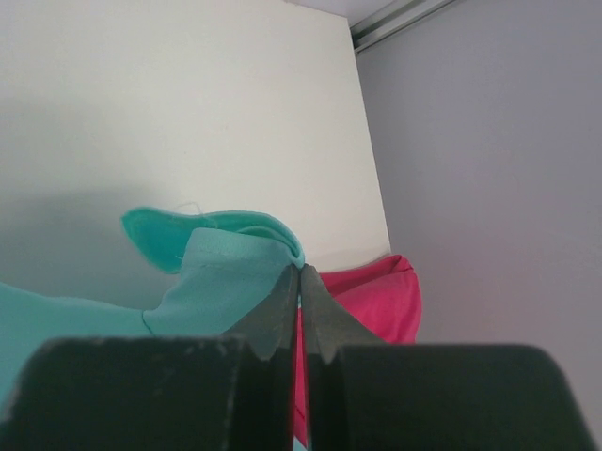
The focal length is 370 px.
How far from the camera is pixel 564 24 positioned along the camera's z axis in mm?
359

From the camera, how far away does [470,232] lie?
1.515 ft

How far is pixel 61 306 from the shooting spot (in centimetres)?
20.5

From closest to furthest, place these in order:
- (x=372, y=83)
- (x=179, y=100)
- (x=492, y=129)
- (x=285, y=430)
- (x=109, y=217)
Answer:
(x=285, y=430)
(x=109, y=217)
(x=179, y=100)
(x=492, y=129)
(x=372, y=83)

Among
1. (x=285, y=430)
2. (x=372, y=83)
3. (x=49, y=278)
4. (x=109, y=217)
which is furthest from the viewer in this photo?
(x=372, y=83)

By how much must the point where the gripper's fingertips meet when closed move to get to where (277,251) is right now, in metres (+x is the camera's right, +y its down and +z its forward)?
(-0.010, -0.008, 0.021)

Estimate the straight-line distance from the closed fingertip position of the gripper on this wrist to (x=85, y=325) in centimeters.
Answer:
13.4

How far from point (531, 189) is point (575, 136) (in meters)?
0.065

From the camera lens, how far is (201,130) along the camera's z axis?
31.7 centimetres

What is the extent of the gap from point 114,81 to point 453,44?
37.7cm

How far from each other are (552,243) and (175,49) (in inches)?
16.88

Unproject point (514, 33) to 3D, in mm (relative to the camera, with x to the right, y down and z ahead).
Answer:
(228, -211, 389)

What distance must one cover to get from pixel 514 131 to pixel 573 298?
0.195 metres

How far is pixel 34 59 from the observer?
23.9cm

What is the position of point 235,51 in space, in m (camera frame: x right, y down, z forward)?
(-0.064, -0.172, 0.349)

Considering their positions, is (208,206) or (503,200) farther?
(503,200)

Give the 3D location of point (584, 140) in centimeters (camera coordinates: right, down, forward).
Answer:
(28.4, -9.0, 36.5)

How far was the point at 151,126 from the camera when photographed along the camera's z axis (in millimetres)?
288

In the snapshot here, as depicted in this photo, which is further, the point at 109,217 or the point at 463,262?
the point at 463,262

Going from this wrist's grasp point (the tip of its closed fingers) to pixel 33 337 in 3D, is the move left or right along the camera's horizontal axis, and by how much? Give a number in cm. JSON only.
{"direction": "left", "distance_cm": 14.5}

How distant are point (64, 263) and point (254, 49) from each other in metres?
0.262

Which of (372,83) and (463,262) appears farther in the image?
(372,83)

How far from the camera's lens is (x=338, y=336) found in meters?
0.078

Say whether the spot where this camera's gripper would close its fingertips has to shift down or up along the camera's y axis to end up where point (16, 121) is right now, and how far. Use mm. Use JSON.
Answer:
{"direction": "up", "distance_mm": 86}

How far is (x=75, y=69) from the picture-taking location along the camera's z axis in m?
0.255

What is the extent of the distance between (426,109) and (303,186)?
0.687 feet

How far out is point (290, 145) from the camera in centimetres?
38.6
